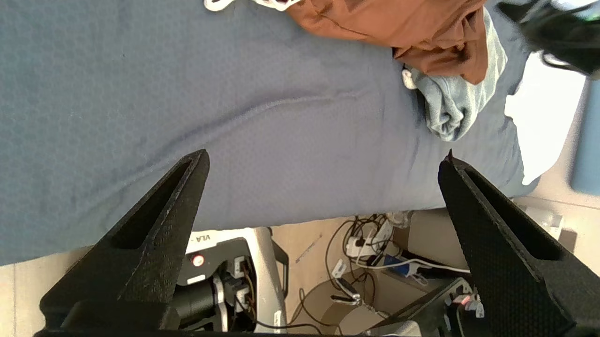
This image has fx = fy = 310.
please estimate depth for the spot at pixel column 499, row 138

Roughly 34.8 in from the viewpoint.

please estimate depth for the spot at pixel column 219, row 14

Roughly 11.3 in from the viewpoint.

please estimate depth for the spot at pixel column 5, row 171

Roughly 8.0 in from the viewpoint.

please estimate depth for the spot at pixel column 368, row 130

Roughly 18.5 in from the viewpoint.

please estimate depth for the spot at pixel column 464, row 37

Roughly 17.6 in from the viewpoint.

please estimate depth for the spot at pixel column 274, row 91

Roughly 13.3 in from the viewpoint.

